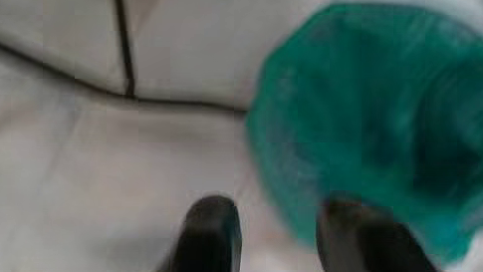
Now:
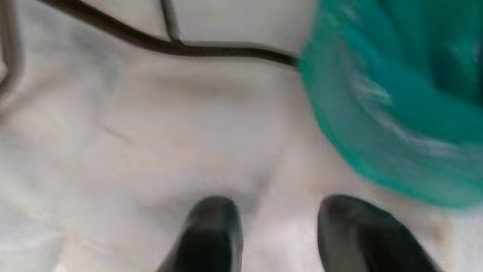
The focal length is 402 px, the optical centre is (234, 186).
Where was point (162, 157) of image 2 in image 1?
[116, 200]
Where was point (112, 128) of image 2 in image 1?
[69, 167]
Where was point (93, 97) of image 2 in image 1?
[53, 135]
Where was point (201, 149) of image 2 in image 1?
[155, 194]
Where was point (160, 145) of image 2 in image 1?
[115, 188]
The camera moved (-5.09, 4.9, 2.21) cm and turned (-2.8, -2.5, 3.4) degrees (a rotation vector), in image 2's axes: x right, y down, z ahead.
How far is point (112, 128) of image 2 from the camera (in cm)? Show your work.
Same point in image 1: (69, 167)
Lens distortion: small
With the camera's turn undone = (69, 167) rotated by (2.8, 2.5, -3.4) degrees = (87, 157)
Parallax in y = 157 - 128 = 29 px
Pixels from centre = 157 - 186 = -29 px
Depth = (focal length * move down - pixels from centre * move ahead) / parallax = (402 * 4.9 - (-29) * 2.21) / 29 = (1969.8 - (-64.09)) / 29 = 2033.89 / 29 = 70.1 cm
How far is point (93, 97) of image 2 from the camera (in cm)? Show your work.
Same point in image 1: (53, 135)
Lens distortion: small
With the camera's turn undone = (53, 135) rotated by (2.8, 2.5, -3.4) degrees = (69, 126)
Parallax in y = 126 - 97 = 29 px
Pixels from centre = 126 - 186 = -60 px
Depth = (focal length * move down - pixels from centre * move ahead) / parallax = (402 * 4.9 - (-60) * 2.21) / 29 = (1969.8 - (-132.6)) / 29 = 2102.4 / 29 = 72.5 cm
